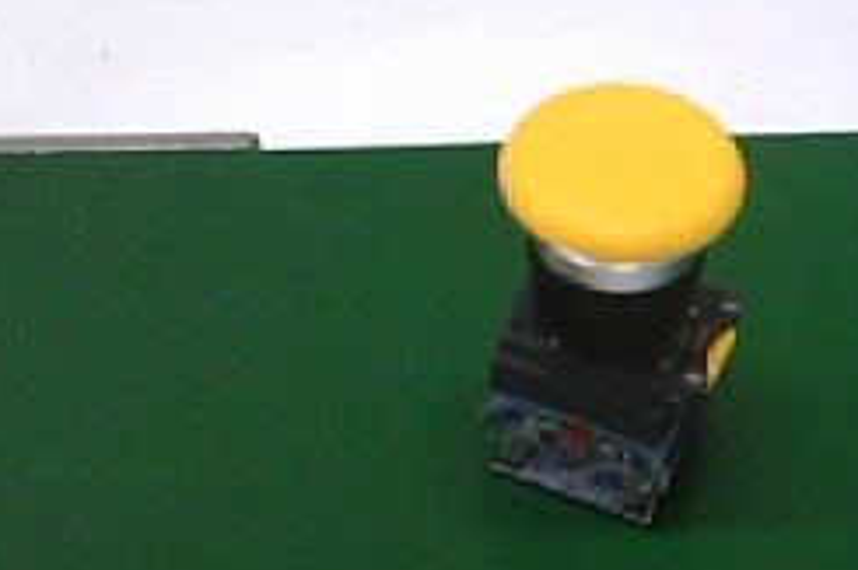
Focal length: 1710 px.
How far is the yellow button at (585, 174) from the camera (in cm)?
25.8
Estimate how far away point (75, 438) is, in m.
0.315
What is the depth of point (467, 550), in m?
0.304
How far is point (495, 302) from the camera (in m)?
0.345
